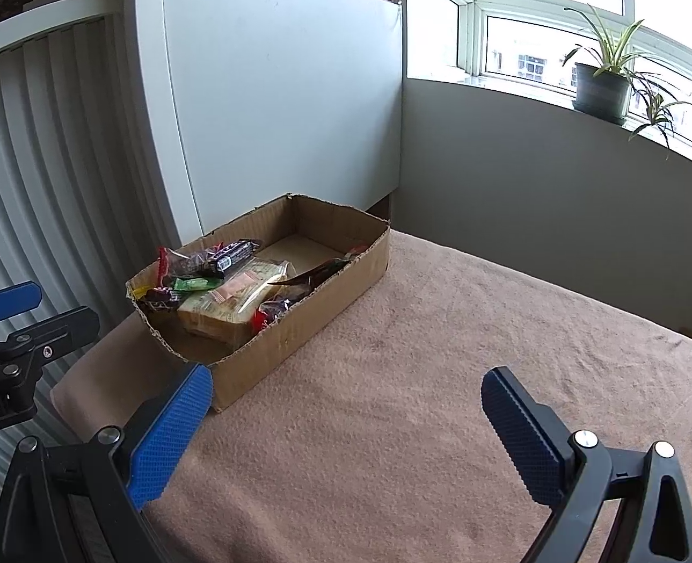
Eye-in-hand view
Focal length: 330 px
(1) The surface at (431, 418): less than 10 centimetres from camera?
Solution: No
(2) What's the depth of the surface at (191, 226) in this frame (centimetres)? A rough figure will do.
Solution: Roughly 40 centimetres
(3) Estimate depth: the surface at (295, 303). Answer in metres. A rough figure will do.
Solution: Roughly 0.29 metres
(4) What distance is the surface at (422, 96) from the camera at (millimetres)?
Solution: Roughly 735 millimetres
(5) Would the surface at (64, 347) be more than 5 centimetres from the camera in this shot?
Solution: Yes
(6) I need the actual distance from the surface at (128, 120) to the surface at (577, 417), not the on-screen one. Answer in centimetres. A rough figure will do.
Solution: Roughly 60 centimetres
